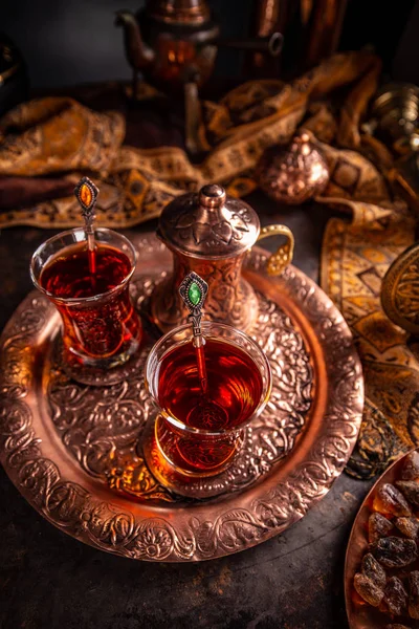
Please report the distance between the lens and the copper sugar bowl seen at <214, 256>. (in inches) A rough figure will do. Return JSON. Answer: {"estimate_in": 16}
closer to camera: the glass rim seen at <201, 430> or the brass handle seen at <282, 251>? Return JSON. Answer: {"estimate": "glass rim"}
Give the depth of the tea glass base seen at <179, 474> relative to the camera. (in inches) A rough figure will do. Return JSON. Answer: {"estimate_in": 16}
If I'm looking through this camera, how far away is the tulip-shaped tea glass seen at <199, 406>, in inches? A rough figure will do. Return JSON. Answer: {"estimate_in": 17}
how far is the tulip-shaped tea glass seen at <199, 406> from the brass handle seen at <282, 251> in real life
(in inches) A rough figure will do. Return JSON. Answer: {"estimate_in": 4}
